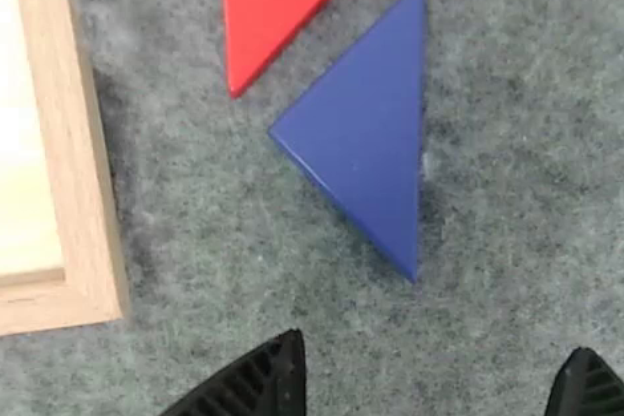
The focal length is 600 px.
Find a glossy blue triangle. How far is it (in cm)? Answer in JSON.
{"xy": [353, 130], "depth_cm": 13.4}
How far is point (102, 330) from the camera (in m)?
0.141
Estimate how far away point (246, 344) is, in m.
0.145
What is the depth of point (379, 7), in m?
0.140
